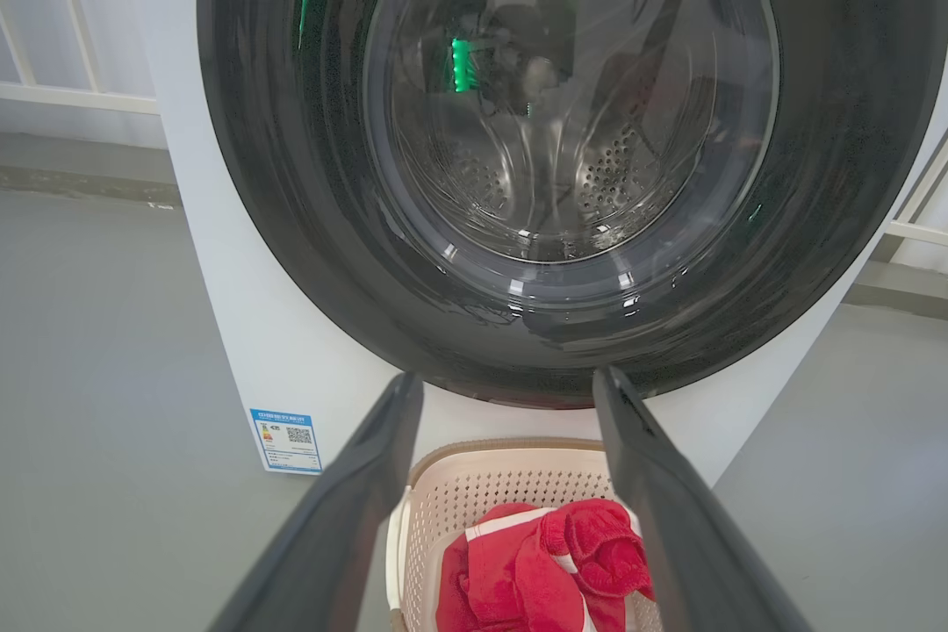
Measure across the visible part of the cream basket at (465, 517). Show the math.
Physical span ≈ 22.1 cm
Opposite edges: (386, 577), (569, 440)
Span in the image = √((569 - 386)² + (577 - 440)²) = 229 px
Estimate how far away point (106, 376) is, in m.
0.567
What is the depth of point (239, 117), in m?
0.255
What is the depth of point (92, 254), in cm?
72.7
